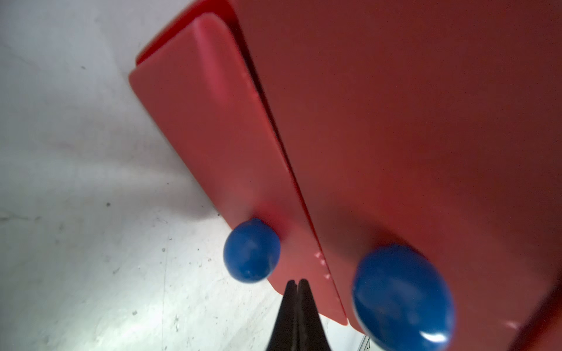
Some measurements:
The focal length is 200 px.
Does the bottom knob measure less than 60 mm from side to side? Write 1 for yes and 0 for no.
1

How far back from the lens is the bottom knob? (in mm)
97

